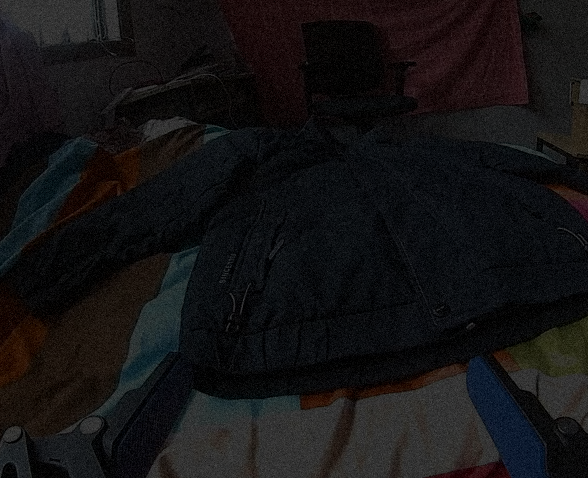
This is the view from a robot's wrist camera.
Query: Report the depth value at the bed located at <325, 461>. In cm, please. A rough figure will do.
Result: 17 cm
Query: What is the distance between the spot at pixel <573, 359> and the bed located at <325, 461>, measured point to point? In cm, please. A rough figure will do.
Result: 23 cm
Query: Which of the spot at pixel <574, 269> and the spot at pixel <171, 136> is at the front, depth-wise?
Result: The spot at pixel <574, 269>
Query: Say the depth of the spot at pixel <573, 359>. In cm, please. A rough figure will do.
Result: 19 cm
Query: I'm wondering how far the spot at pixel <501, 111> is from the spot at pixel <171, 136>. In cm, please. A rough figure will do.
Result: 207 cm
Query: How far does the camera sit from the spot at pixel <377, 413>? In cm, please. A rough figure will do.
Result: 20 cm
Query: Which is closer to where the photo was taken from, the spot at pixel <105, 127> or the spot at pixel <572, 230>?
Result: The spot at pixel <572, 230>
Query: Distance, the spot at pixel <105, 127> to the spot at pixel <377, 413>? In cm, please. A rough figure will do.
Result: 112 cm
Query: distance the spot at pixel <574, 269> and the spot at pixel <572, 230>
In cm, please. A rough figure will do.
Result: 9 cm
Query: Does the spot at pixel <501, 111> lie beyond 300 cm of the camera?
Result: No
